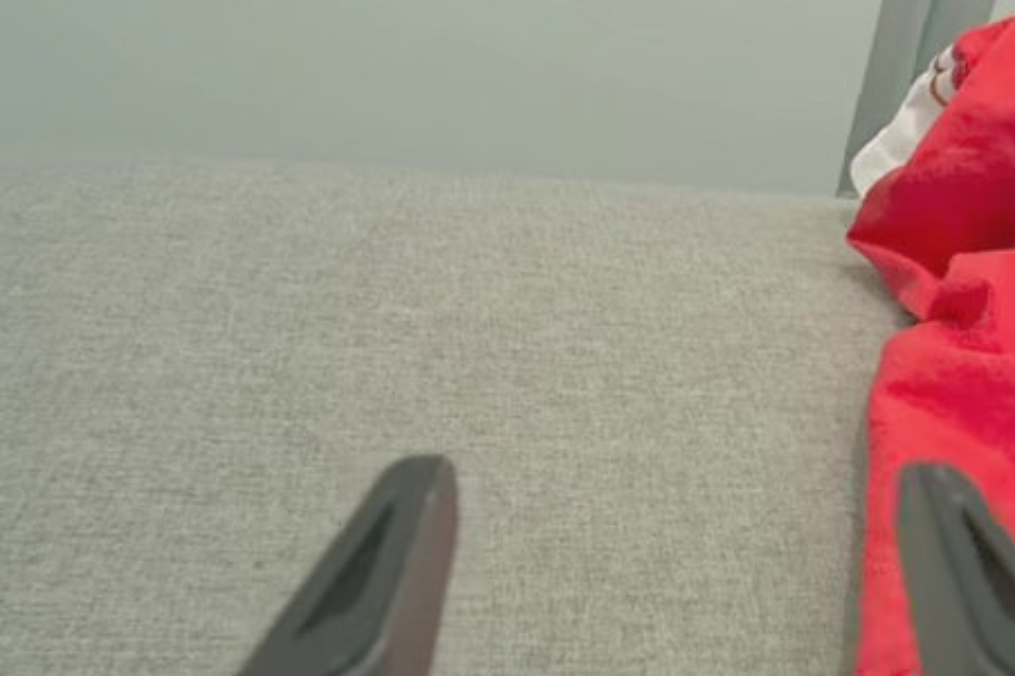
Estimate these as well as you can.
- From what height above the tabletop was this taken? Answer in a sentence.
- It's 165 millimeters up.
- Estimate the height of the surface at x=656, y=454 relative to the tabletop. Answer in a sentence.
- It's 0 millimeters up.
